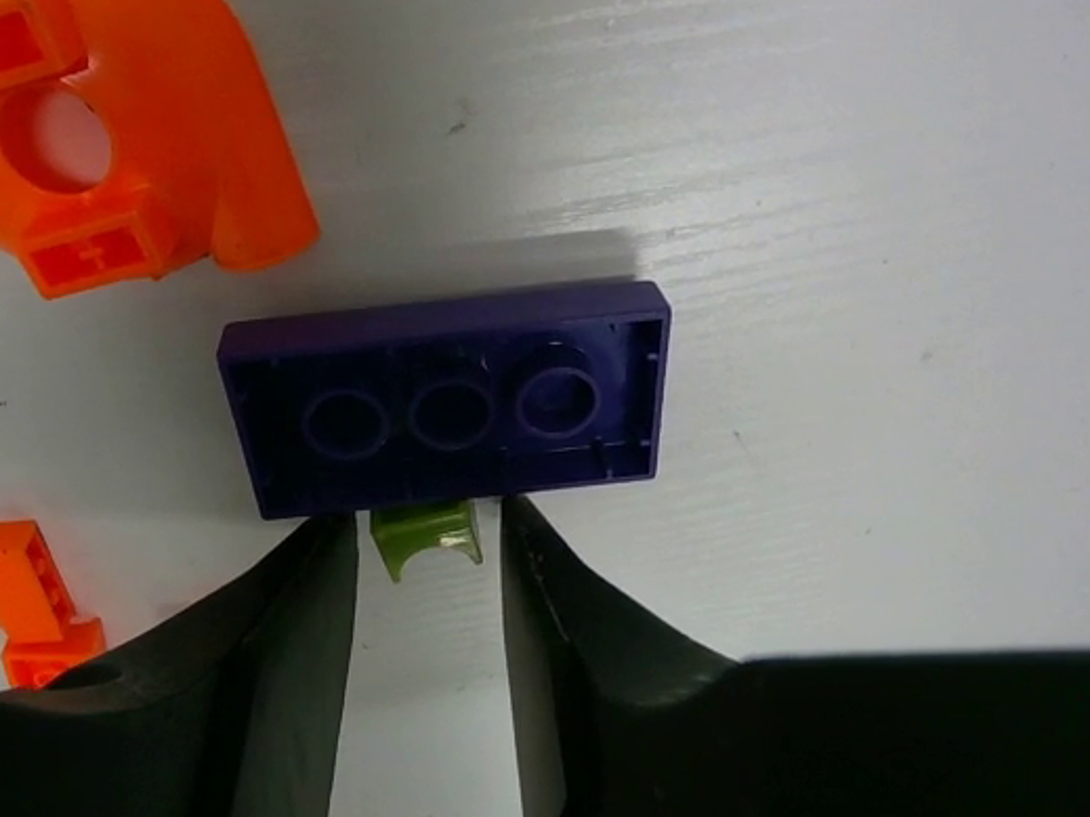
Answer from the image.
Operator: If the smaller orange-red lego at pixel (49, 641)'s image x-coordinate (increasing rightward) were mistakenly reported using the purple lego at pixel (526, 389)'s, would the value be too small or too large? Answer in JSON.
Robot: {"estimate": "too large"}
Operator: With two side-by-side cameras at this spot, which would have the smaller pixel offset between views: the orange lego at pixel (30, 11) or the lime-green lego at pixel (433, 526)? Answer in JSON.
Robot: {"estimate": "the lime-green lego"}
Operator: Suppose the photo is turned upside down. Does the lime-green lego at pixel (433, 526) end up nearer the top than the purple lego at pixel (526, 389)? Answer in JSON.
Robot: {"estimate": "yes"}
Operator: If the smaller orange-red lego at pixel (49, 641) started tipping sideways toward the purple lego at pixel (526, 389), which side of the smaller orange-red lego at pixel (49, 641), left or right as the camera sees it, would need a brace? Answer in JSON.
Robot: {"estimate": "right"}
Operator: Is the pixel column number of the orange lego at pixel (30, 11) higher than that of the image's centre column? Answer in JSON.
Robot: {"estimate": "no"}
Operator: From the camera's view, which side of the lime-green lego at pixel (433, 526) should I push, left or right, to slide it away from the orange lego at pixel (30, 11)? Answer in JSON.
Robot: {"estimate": "left"}
